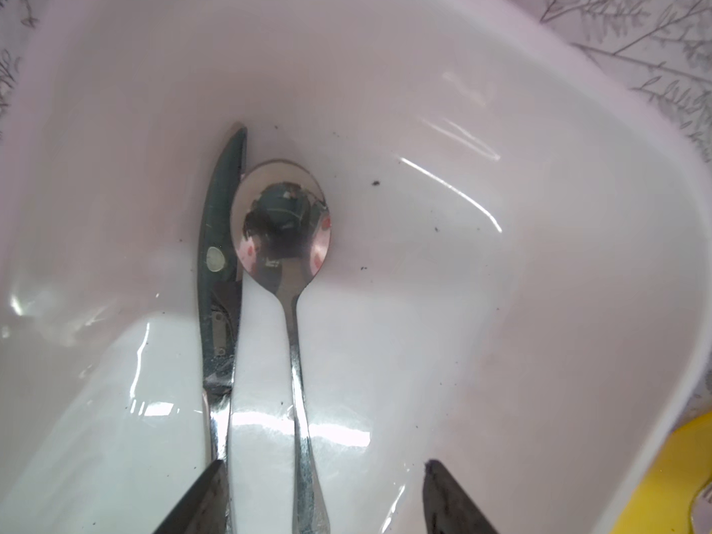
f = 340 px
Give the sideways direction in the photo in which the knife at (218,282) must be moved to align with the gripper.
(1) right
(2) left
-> 1
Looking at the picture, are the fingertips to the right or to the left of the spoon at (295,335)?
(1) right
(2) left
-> 1
